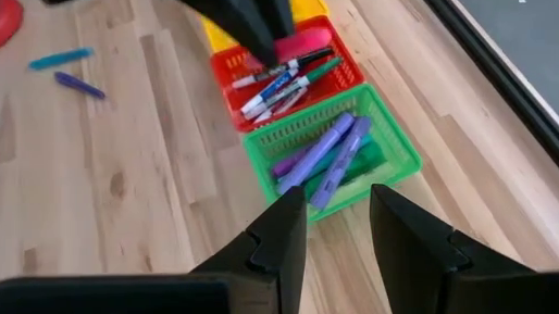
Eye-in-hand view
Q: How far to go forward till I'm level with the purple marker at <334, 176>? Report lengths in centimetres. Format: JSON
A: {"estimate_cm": 23.1}
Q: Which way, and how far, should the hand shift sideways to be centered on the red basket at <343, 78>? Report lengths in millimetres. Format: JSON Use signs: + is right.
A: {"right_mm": 32}
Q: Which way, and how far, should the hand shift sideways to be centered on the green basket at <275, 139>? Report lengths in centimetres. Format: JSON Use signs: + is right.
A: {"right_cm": -4.6}
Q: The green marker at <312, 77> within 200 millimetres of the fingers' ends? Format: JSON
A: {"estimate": false}
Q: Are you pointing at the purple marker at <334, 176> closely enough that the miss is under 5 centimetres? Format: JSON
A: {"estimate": false}
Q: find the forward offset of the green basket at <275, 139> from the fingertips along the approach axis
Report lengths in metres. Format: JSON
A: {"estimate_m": 0.266}
